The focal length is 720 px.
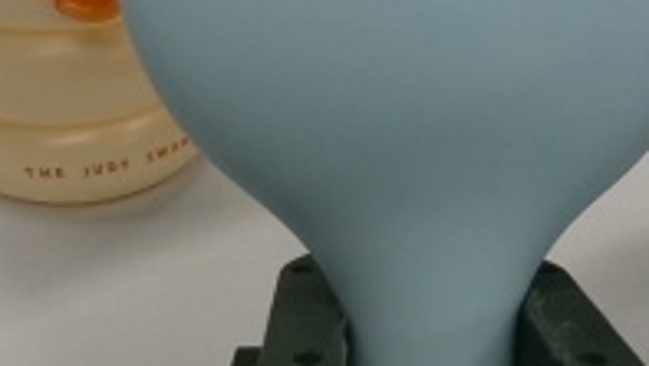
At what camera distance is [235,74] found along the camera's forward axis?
7.7 centimetres

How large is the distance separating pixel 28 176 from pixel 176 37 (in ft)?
0.550

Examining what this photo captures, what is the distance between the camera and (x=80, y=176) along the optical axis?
0.229 metres

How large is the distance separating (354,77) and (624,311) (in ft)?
0.674

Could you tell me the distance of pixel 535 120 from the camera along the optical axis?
7.4cm

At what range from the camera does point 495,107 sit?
0.240 feet

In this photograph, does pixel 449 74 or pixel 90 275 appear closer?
pixel 449 74

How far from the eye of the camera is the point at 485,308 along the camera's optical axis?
80 mm

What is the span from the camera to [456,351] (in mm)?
78

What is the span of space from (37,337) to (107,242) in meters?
0.042

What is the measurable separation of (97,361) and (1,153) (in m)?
0.072

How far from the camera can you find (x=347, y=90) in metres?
0.074

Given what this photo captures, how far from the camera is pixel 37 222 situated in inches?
9.58

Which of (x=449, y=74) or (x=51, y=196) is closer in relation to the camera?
(x=449, y=74)

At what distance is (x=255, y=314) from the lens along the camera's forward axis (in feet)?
0.735

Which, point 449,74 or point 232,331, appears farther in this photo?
point 232,331

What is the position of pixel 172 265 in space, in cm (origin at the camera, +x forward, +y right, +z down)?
(23.6, -5.0, 2.7)

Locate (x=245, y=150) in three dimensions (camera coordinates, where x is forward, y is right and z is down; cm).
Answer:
(8.2, -0.9, -0.4)

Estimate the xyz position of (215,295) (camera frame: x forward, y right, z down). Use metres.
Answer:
(0.228, -0.035, 0.036)

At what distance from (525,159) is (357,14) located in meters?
0.023
